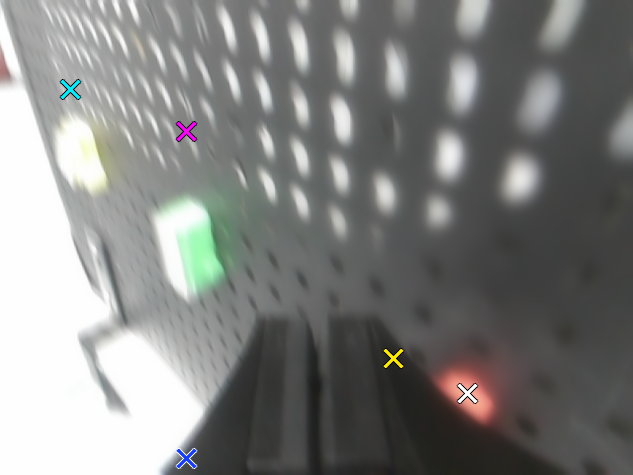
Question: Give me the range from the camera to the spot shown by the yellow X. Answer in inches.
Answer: It's about 3.6 inches away.

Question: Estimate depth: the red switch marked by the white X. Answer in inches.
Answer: The red switch marked by the white X sits about 5.7 inches away.

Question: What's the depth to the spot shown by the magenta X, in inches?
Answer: Roughly 8.6 inches from the viewpoint.

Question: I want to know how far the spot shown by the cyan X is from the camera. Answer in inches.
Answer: I'd estimate 12.1 inches.

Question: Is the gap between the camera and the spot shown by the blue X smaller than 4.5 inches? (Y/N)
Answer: Y

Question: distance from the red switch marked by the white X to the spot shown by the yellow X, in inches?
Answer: About 2.7 inches.

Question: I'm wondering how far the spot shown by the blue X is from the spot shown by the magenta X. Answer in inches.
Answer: It comes to 6.8 inches.

